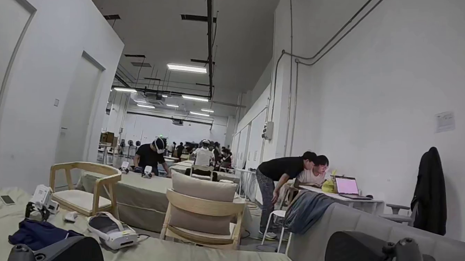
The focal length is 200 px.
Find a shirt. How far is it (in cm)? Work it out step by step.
Position in the image: (272, 169)
Edge pixels: (260, 172), (303, 165)
Apparent size = √((303 - 260)² + (172 - 165)²) = 44 px
True size ≈ 60.1 cm
Distance from the camera = focal length · true size / apparent size = 200 · 60.1 / 44 = 273.2 cm
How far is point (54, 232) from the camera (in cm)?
56.8
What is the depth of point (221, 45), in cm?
693.4
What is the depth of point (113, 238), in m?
0.72
